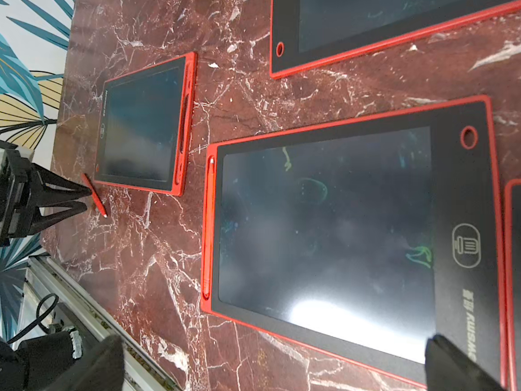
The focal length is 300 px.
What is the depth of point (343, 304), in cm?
19.4
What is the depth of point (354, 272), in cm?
19.1
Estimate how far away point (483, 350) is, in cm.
14.7
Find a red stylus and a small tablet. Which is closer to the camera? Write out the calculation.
Red stylus: pixel (86, 179), depth ≈ 47.6 cm
Small tablet: pixel (146, 119), depth ≈ 37.1 cm
Compare the depths: 37.1 < 47.6
Closer: small tablet
